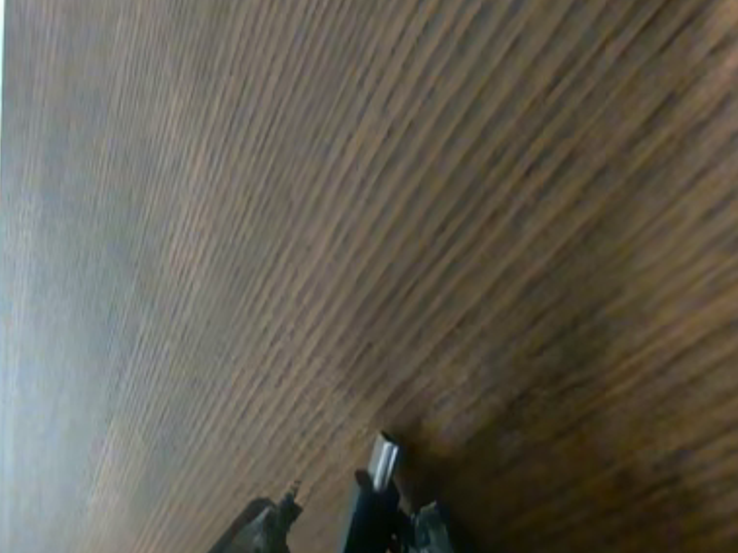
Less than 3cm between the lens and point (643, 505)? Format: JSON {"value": false}
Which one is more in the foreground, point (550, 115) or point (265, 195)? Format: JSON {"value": "point (550, 115)"}
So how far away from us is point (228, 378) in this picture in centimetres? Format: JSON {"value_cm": 13.4}
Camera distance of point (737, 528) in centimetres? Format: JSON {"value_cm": 6.7}
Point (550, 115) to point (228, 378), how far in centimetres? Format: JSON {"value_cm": 9.0}
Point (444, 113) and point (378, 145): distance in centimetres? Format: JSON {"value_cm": 1.2}
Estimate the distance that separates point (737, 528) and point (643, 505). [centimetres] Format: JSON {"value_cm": 1.0}
